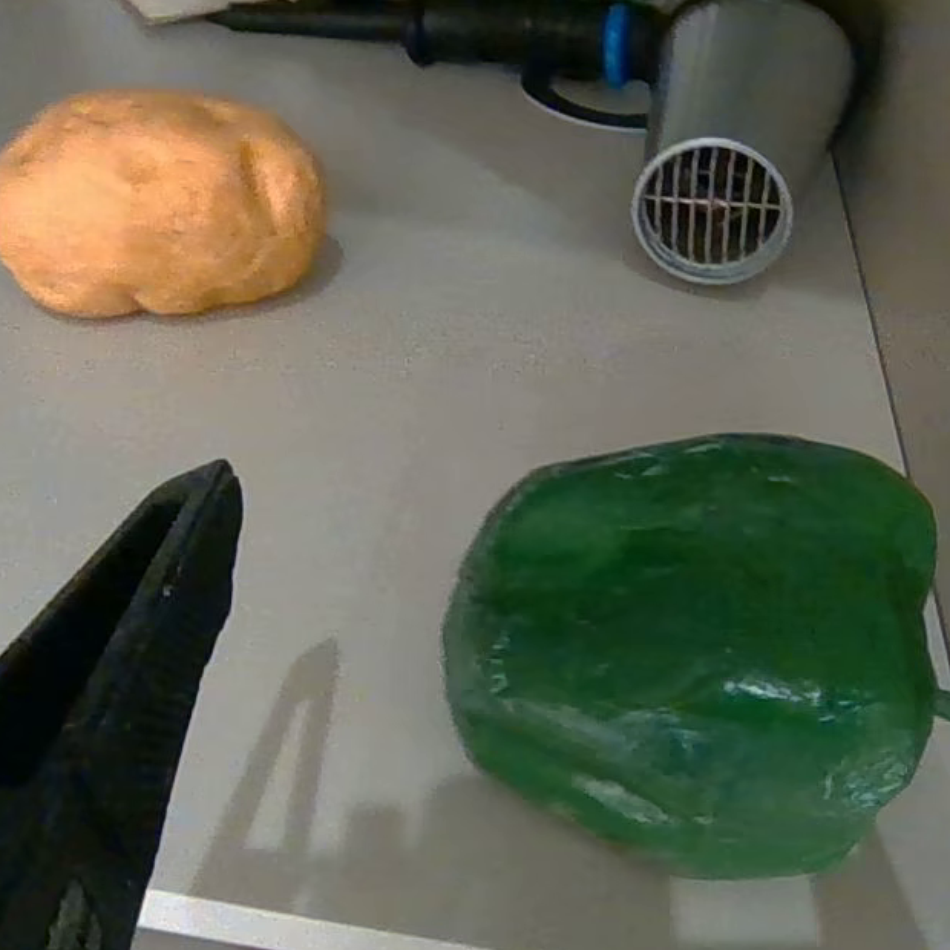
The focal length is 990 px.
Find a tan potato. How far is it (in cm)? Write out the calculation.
Pixel: (150, 190)
Edge pixels: (153, 92), (153, 311)
Apparent size = 311 − 92 = 219 px
True size ≈ 6.6 cm
Depth = focal length × true size / apparent size = 990 × 6.6 / 219 = 29.8 cm
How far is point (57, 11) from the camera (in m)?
0.440
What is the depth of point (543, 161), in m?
0.414
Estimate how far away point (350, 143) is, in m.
0.405
